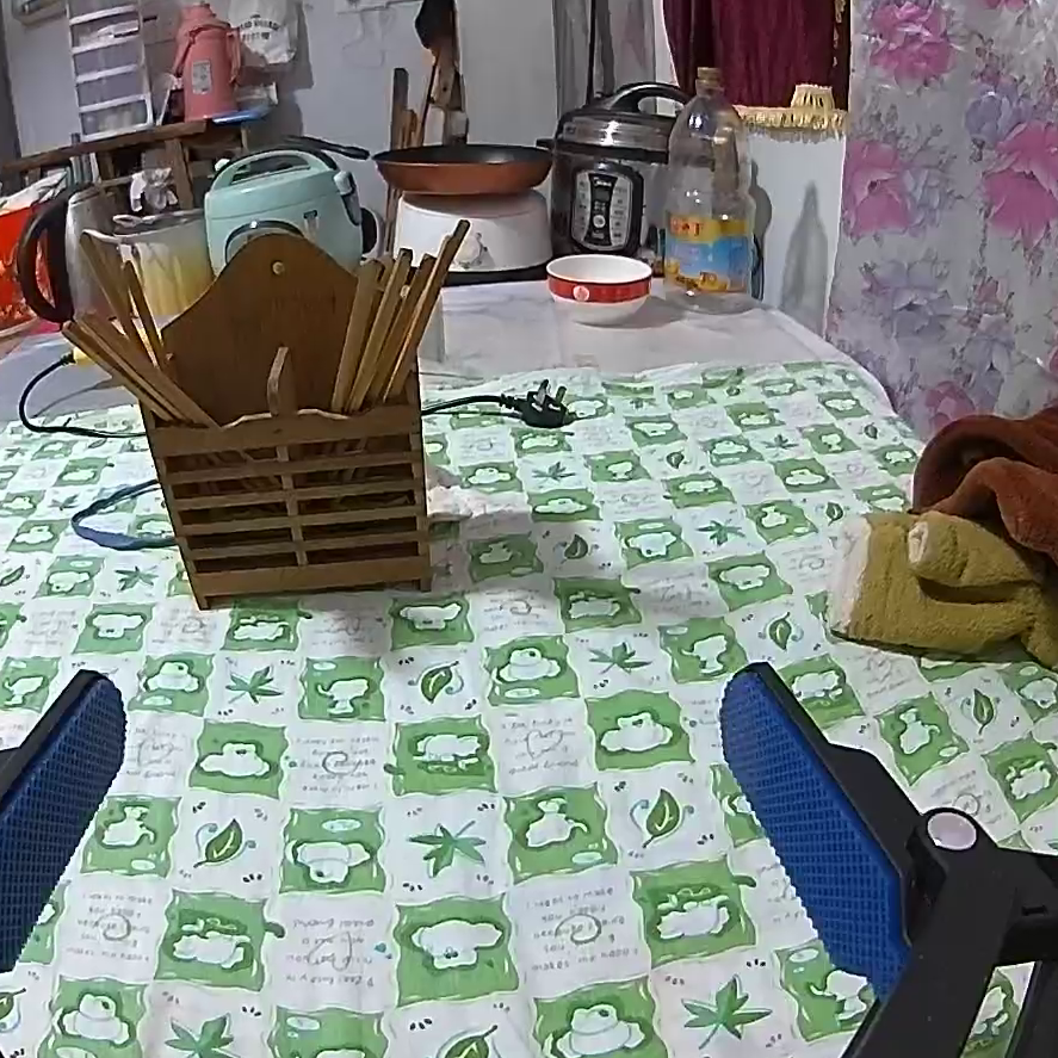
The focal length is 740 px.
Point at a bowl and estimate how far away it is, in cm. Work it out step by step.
Location: (604, 288)
Edge pixels: (550, 289), (649, 289)
Apparent size = 649 - 550 = 99 px
True size ≈ 11.0 cm
Distance from the camera = focal length * true size / apparent size = 740 * 11.0 / 99 = 82.2 cm
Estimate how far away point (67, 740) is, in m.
0.083
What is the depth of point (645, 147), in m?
0.884
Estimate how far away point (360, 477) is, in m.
0.387
